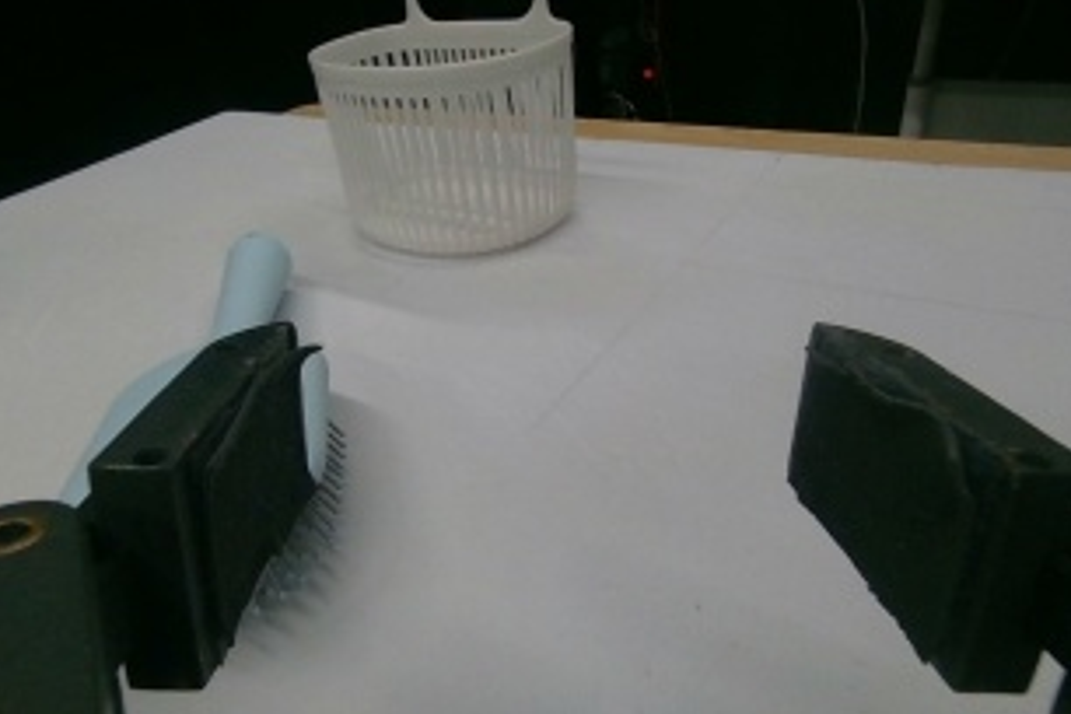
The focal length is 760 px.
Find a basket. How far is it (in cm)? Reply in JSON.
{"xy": [446, 92], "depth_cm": 32.4}
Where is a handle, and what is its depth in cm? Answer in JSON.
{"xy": [537, 12], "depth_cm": 37.0}
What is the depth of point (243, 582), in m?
0.080
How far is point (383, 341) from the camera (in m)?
0.319
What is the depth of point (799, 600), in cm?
18.9
